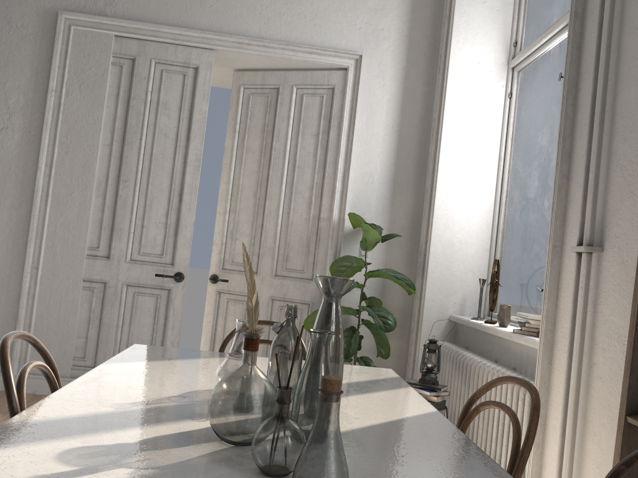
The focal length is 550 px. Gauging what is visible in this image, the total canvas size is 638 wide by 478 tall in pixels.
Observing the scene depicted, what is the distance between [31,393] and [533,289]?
3674 mm

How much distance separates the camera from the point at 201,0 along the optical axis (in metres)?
4.39

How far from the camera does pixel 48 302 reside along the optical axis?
4.21 meters

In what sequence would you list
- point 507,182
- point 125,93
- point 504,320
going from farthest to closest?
point 125,93
point 507,182
point 504,320

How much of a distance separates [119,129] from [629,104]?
143 inches

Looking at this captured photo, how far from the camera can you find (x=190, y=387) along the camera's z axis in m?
1.67

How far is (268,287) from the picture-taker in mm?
4557

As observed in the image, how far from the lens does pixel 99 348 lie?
425 cm

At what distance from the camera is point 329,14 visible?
4.48 meters

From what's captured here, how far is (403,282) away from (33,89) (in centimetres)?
318

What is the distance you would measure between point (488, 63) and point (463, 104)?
37 cm

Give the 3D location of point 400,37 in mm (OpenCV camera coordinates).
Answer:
(670, -1688, 4520)

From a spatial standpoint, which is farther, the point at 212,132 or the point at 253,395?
the point at 212,132

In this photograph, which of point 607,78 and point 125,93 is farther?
point 125,93

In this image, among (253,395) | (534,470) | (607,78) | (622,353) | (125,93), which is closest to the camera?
(253,395)

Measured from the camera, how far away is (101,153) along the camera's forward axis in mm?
4322

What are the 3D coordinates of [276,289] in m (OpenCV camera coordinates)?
(-0.35, 0.37, 4.53)

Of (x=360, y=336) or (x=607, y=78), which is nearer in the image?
(x=607, y=78)

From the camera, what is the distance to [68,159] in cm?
426

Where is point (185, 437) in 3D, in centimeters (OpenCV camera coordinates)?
(-29, 43, 122)

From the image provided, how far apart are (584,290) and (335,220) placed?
2.61 metres

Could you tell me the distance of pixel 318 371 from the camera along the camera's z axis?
1277 millimetres

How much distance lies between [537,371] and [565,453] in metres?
0.35
